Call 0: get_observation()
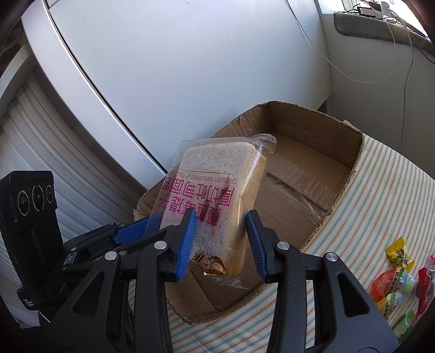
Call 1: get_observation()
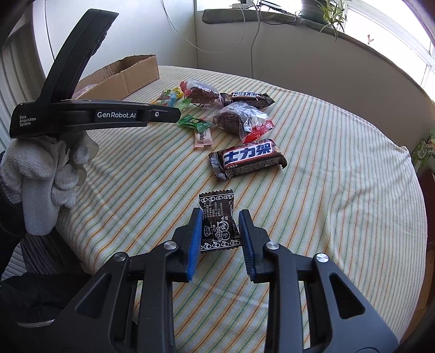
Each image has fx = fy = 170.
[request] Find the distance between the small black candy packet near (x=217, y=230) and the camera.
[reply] Somewhere near 0.11 meters.
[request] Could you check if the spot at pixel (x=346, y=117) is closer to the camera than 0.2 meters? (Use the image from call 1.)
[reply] no
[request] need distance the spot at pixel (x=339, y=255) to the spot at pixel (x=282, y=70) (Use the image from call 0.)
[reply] Straight line: 0.36 meters.
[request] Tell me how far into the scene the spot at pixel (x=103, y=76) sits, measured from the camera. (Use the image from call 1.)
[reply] About 0.33 meters.
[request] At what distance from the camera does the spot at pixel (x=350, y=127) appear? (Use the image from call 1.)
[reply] The spot at pixel (x=350, y=127) sits about 0.22 meters away.
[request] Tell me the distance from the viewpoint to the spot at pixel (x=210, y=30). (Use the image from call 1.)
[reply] The depth is 0.54 meters.
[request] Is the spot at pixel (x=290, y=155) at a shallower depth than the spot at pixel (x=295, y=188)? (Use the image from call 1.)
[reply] no
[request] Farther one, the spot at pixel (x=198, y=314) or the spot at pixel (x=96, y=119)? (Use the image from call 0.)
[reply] The spot at pixel (x=96, y=119) is farther.
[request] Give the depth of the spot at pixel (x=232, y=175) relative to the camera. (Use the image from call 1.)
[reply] I'd say 0.16 meters.
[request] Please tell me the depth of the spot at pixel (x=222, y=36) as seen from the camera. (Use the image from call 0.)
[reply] The camera is 0.20 meters from the spot at pixel (x=222, y=36).
